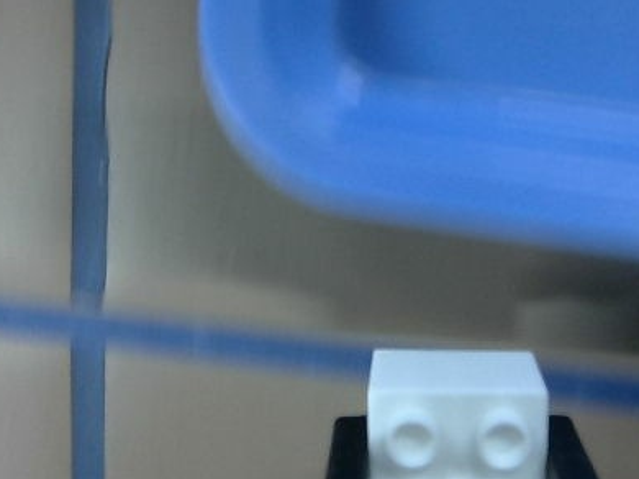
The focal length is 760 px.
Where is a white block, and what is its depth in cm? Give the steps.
Location: (456, 417)
Edge pixels: (370, 450), (545, 454)
Apparent size = sqrt((545 - 370)^2 + (454 - 450)^2) = 175 px
Actual size ≈ 3.1 cm
Depth = focal length * actual size / apparent size = 760 * 3.1 / 175 = 13.5 cm
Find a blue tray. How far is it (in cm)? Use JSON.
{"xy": [610, 20], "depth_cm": 19.7}
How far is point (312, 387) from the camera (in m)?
0.223
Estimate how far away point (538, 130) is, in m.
0.203
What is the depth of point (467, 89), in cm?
20.4
